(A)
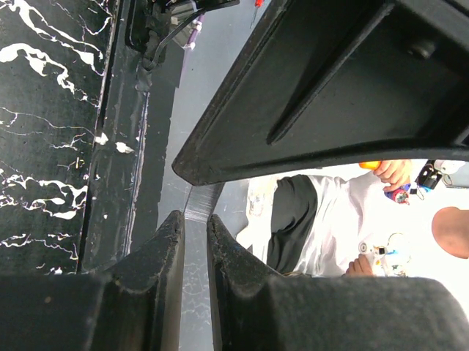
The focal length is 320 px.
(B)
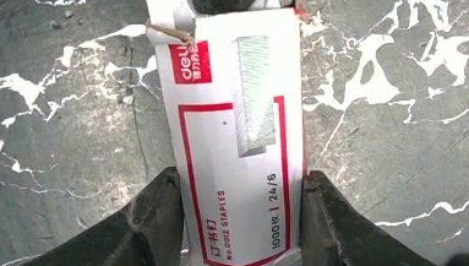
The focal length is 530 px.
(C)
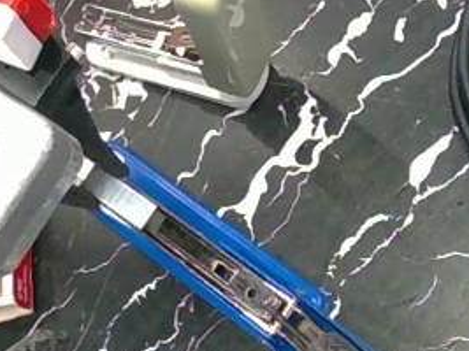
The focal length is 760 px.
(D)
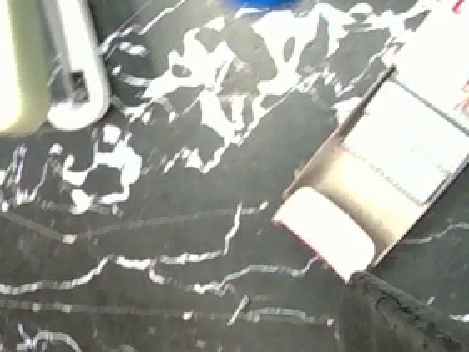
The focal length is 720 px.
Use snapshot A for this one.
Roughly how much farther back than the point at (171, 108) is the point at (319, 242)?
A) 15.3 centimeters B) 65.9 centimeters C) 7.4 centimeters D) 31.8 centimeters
B)

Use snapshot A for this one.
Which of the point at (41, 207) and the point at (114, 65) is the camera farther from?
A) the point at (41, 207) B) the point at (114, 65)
B)

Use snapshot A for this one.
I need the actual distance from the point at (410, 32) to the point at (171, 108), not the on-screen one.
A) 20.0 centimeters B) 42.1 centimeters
B)

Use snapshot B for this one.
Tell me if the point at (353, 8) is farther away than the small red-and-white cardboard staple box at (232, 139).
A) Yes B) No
A)

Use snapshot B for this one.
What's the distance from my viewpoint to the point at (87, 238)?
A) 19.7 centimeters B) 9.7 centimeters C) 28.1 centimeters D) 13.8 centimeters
B)

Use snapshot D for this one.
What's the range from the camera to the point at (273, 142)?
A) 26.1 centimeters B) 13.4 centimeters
A)

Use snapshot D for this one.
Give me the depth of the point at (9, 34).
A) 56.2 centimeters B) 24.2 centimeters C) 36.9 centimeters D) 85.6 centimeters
B)

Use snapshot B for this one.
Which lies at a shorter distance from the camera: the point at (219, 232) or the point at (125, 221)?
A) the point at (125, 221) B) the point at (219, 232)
A)

